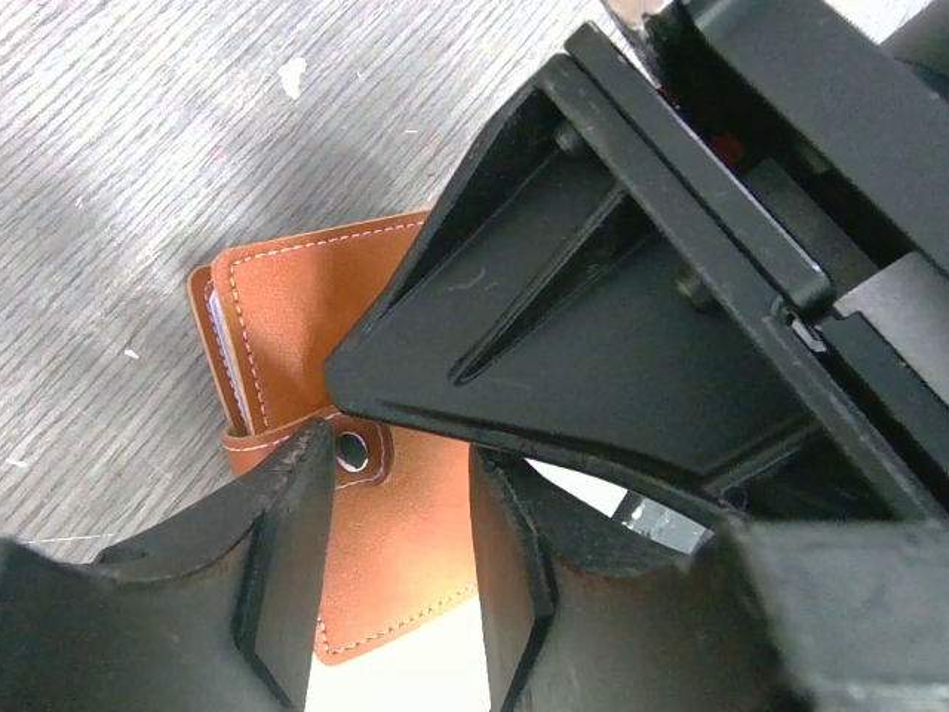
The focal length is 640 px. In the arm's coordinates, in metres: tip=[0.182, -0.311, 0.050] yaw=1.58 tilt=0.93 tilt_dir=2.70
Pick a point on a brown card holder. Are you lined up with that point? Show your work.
Brown card holder: at (283, 292)
Going straight down, the gripper lands at: (396, 436)
Error right in the picture ≈ -0.024 m
Error up in the picture ≈ 0.033 m
Picture right, in the arm's axes = (cos(yaw), sin(yaw)) = (cos(1.58), sin(1.58)) = (-0.009, 1.000)
Picture up, in the arm's axes = (-sin(yaw), cos(yaw)) = (-1.000, -0.009)
Move = error right * picture right + error up * picture up = -0.024 * (-0.009, 1.000) + 0.033 * (-1.000, -0.009) = (-0.033, -0.024) m
New position = tip + move = (0.182, -0.311) + (-0.033, -0.024) = (0.149, -0.335) m
Length of the move = sqrt((-0.033)^2 + (-0.024)^2) = 0.041 m
Lined up (within 0.02 m)? 0.041 >= 0.02, so no
